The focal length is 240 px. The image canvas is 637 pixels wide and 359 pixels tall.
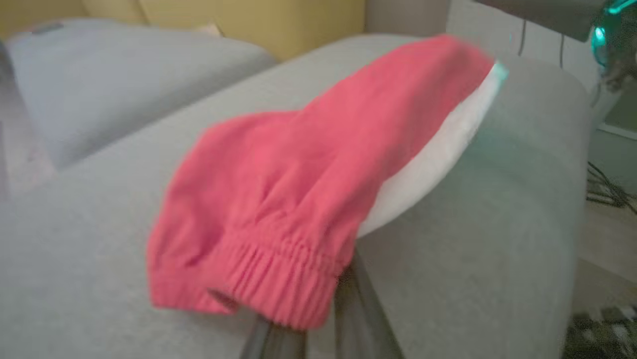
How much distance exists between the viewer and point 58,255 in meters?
0.18

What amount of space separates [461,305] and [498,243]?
6.4 cm

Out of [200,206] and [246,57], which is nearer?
[200,206]

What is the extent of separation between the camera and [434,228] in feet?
0.60

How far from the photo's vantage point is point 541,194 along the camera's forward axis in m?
0.21

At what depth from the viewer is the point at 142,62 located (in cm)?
59.9

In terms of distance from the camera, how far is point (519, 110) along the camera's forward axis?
0.981 feet

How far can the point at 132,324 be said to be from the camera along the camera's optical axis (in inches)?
5.48

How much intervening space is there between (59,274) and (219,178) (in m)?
0.14

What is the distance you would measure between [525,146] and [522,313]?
185 millimetres

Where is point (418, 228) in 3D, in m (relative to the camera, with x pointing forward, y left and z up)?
(0.184, -0.076, -0.029)

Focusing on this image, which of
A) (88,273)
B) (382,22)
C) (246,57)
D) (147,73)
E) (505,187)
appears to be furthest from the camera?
(382,22)

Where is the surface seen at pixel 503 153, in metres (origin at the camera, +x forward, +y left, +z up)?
(0.244, -0.190, 0.038)

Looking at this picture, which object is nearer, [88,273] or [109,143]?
[88,273]

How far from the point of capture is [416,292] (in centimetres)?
15.4

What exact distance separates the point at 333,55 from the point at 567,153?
395 mm

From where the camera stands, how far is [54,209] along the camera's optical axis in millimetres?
216
